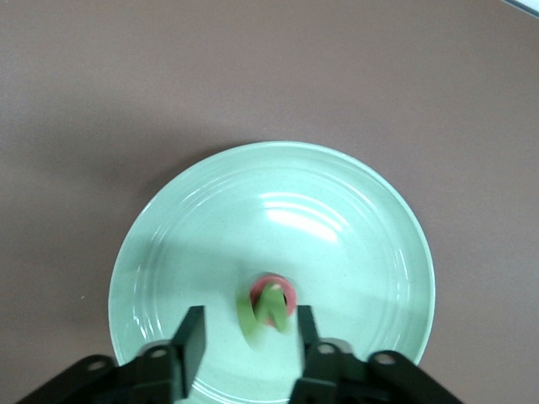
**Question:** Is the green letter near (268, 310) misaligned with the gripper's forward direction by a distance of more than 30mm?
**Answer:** Nope

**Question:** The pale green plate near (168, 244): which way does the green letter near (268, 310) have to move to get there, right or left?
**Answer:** left

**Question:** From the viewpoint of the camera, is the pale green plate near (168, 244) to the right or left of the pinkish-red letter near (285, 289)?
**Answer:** left

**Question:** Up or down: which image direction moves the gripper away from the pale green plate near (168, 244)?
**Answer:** down

